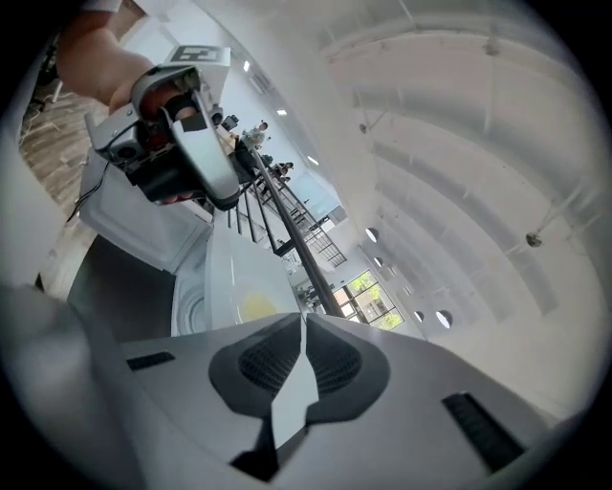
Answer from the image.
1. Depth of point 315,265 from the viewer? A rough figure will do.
The depth is 91 centimetres.
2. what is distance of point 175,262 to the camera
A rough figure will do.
Maybe 35 centimetres.
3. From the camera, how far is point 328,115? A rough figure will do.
Somewhere near 276 centimetres.
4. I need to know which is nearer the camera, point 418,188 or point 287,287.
Point 287,287 is nearer the lens.
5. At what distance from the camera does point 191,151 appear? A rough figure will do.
Its depth is about 8 centimetres.
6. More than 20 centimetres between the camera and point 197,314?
yes
